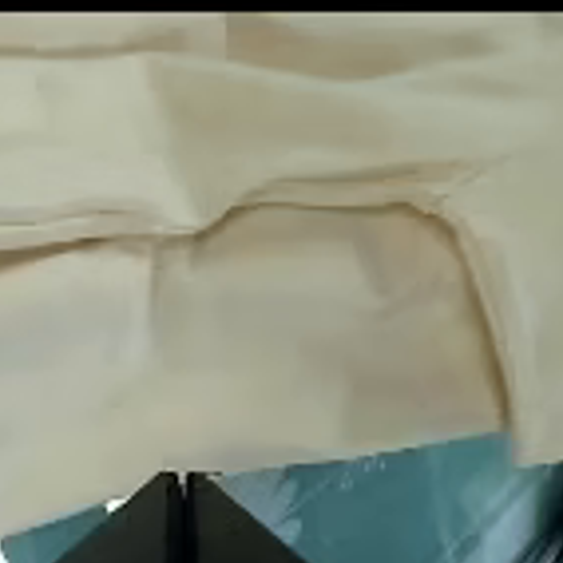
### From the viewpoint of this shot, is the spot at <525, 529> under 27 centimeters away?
No.

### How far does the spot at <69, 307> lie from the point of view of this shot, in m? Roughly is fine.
Depth: 0.27 meters.

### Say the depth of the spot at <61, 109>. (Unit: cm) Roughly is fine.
Roughly 27 centimeters.

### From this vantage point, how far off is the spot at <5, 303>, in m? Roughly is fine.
Roughly 0.26 meters from the viewpoint.

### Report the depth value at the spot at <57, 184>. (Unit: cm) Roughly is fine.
About 27 centimeters from the camera.

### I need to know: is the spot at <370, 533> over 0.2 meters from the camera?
Yes.

